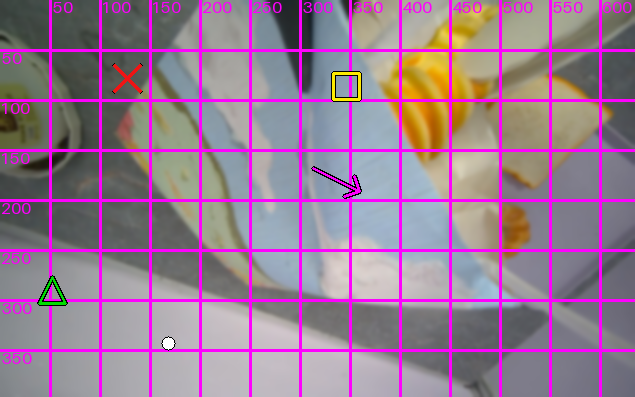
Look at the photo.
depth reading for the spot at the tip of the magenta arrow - 8.1 centimeters
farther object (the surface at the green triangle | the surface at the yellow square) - The surface at the green triangle
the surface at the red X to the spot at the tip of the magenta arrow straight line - 34.4 centimeters
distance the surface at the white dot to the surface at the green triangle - 18.7 centimeters
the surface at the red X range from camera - 27.5 centimeters
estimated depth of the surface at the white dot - 35.1 centimeters
